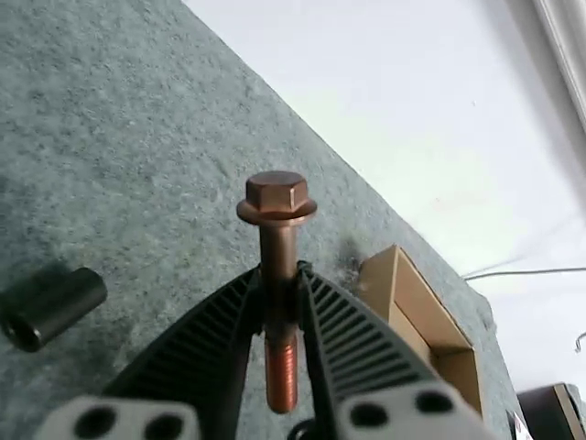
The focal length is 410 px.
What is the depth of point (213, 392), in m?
0.078
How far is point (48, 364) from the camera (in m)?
0.150
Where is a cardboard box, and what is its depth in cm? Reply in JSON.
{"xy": [449, 353], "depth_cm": 43.1}
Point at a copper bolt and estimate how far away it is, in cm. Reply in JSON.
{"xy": [277, 203], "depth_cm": 9.8}
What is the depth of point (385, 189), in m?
0.531
